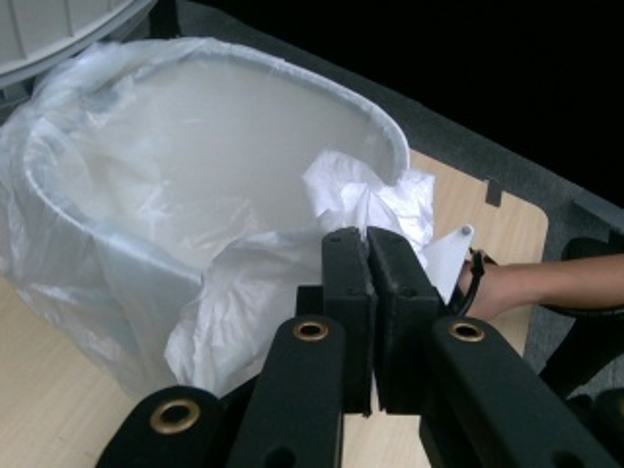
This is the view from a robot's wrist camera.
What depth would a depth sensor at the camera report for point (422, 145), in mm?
1538
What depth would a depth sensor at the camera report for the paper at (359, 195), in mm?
155
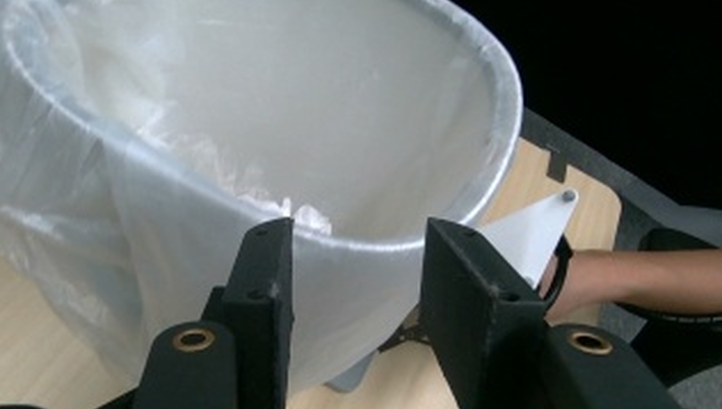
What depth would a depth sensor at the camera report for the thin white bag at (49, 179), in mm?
164
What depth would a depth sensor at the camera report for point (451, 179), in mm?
259
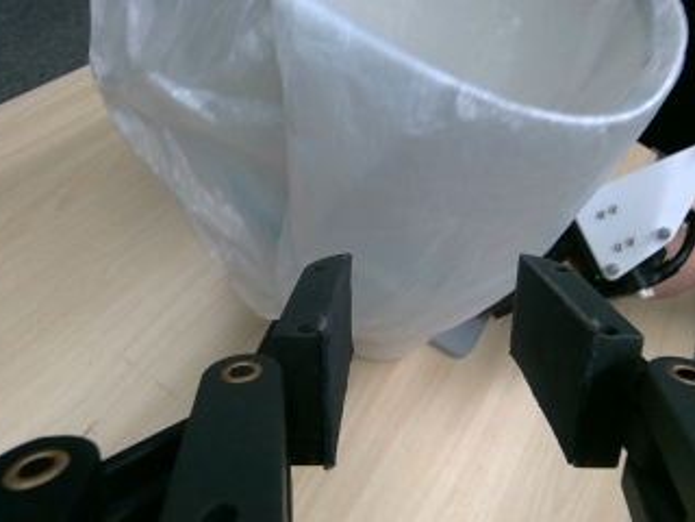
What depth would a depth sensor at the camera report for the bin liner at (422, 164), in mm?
150
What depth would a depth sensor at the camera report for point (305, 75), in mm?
148
